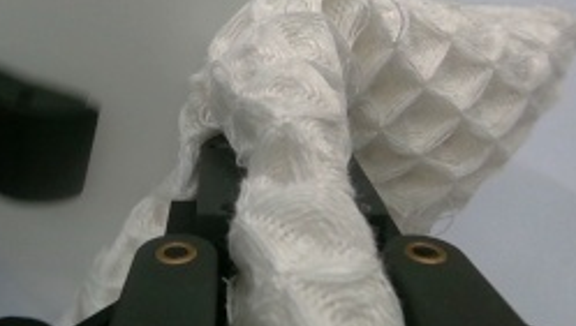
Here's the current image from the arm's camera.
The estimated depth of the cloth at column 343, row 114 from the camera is 89 mm.
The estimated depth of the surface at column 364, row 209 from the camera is 89 mm.
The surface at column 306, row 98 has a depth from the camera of 87 mm.
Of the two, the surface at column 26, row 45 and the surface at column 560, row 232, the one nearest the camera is the surface at column 26, row 45.
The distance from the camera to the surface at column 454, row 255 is 78 mm.
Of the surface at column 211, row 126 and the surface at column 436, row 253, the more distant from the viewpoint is the surface at column 211, row 126.
